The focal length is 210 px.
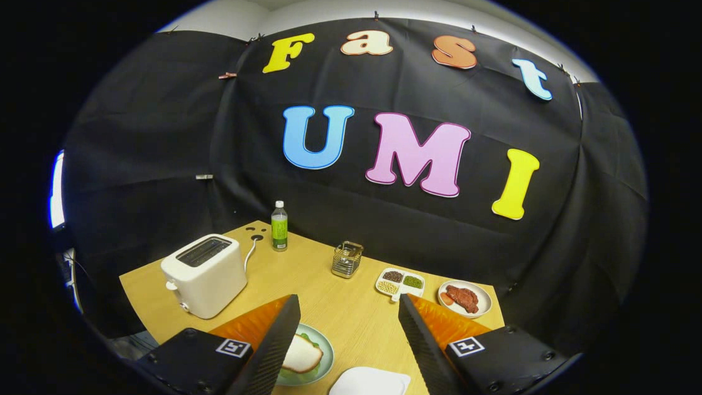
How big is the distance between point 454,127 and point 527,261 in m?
0.698

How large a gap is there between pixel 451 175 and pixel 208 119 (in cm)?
127.9

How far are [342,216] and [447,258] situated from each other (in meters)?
0.472

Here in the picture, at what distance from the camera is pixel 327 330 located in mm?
385

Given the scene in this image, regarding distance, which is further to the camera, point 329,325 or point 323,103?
point 323,103

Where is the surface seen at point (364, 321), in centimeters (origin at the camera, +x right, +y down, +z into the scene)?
(3.4, 35.6, 42.8)

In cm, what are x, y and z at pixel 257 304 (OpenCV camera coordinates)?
(-24.7, 31.5, 42.9)

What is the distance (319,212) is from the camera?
0.872 metres

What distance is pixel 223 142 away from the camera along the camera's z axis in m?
0.985

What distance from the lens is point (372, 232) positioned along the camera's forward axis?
2.635 ft

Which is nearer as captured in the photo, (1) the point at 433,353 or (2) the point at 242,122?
(1) the point at 433,353

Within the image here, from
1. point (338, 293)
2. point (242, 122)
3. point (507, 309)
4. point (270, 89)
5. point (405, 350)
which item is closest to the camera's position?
point (405, 350)

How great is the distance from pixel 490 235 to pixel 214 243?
2.992 ft

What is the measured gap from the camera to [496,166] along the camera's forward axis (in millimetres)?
593

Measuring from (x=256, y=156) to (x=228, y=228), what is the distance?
0.546 meters

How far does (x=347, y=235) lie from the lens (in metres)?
0.846

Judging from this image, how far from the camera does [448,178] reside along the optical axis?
26.13 inches

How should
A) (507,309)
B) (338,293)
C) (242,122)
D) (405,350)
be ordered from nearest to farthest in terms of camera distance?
(405,350), (338,293), (507,309), (242,122)

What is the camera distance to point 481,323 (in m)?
0.389

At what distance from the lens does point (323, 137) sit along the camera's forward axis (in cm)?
79.9

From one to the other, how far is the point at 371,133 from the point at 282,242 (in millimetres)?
573

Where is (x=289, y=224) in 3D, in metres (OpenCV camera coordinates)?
(-0.294, 0.144, 0.945)

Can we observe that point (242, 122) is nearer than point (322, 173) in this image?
No
